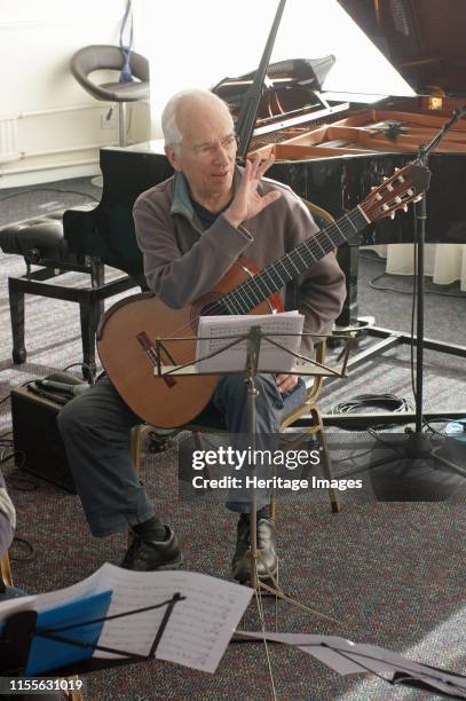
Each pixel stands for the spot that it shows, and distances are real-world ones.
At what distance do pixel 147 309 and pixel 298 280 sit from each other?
1.43ft

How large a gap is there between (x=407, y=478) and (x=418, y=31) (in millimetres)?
1597

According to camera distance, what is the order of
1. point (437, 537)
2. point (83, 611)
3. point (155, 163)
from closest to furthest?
point (83, 611) < point (437, 537) < point (155, 163)

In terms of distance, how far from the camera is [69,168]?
302 inches

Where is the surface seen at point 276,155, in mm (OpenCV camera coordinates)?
(151, -676, 3795)

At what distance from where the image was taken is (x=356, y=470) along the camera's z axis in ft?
11.6

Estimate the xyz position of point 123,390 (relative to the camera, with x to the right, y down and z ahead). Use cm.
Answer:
(-30, 11, 294)

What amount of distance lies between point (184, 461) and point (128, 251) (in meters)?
0.78

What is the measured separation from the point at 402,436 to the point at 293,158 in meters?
1.04

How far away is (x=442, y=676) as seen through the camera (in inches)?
65.5

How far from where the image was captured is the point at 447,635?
2.74 m

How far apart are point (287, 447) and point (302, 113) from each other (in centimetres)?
166

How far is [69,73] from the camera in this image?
24.4 ft

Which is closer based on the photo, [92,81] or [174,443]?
[174,443]

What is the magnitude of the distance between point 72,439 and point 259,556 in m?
0.59

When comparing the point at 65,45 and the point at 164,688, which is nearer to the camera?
the point at 164,688

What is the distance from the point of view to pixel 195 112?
2.96 metres

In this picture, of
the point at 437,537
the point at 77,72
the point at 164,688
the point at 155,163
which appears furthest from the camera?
the point at 77,72

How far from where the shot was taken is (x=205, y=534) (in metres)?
3.23

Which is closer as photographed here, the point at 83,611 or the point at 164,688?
the point at 83,611

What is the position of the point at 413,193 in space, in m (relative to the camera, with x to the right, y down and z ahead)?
(0.48, -0.42, 2.92)

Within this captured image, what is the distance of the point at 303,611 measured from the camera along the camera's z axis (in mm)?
2844

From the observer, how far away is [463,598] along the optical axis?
9.51ft
